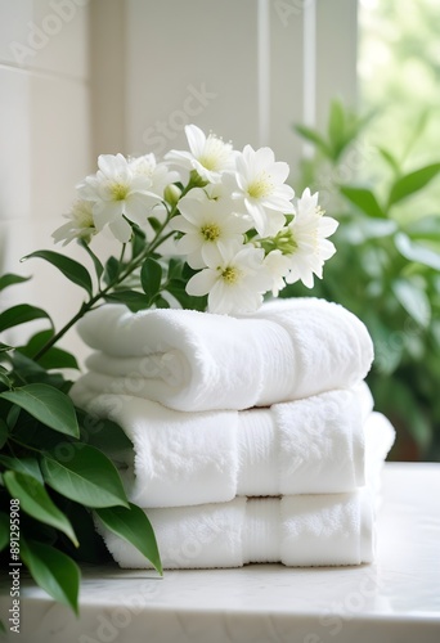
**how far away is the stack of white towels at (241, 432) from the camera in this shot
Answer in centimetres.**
Roughly 140.4 centimetres.

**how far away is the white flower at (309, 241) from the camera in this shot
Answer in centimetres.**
Roughly 144.5 centimetres.

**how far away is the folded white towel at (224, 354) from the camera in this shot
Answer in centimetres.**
Roughly 139.5 centimetres.

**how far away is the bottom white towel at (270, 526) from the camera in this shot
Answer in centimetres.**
Roughly 140.0 centimetres.

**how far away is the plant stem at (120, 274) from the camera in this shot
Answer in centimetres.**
Roughly 153.5 centimetres.

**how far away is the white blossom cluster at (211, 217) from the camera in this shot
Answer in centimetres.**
Roughly 142.7 centimetres.

